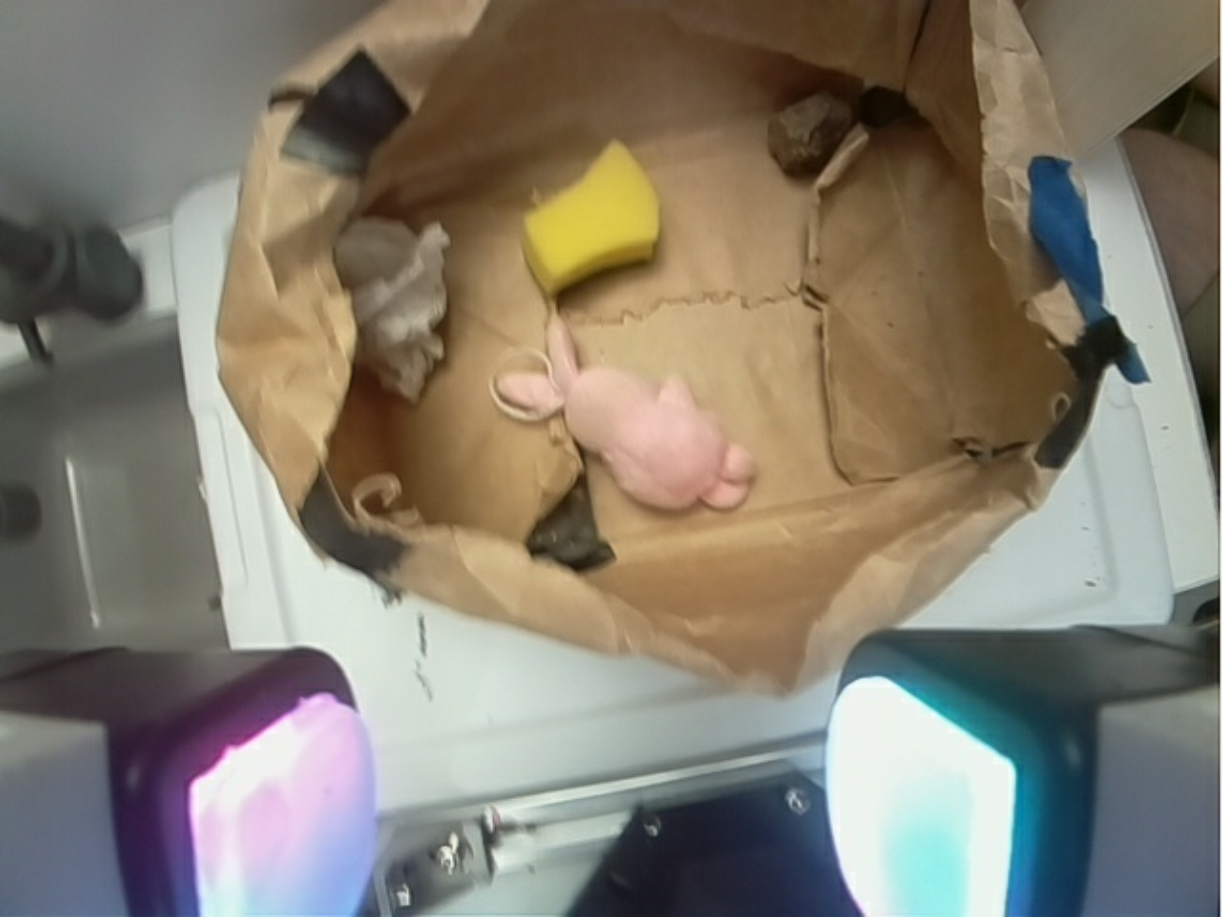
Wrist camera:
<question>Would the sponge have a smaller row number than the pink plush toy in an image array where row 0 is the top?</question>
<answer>Yes.</answer>
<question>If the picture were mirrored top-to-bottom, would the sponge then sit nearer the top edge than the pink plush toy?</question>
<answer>No.</answer>
